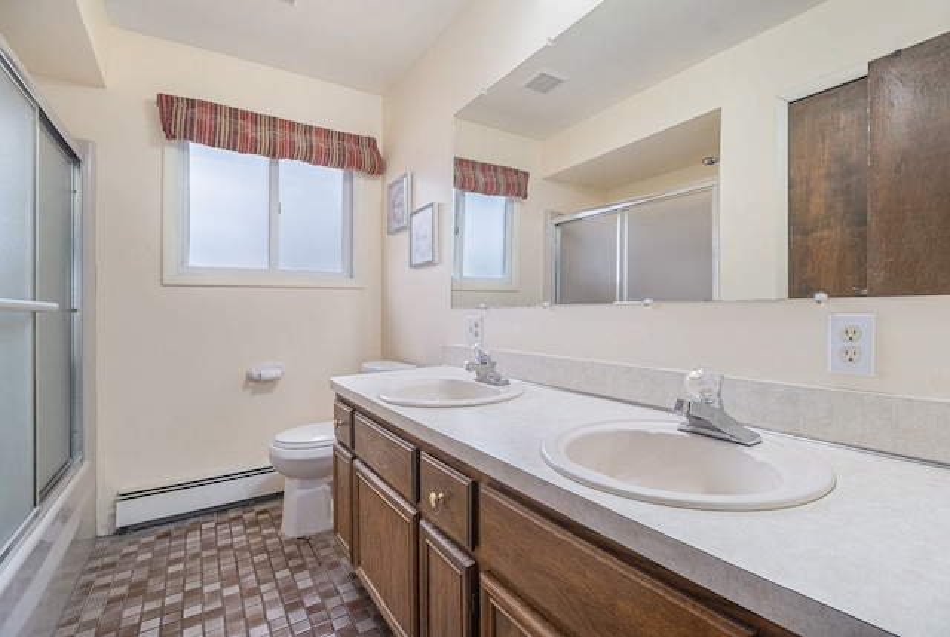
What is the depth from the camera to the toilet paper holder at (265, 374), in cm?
236.9
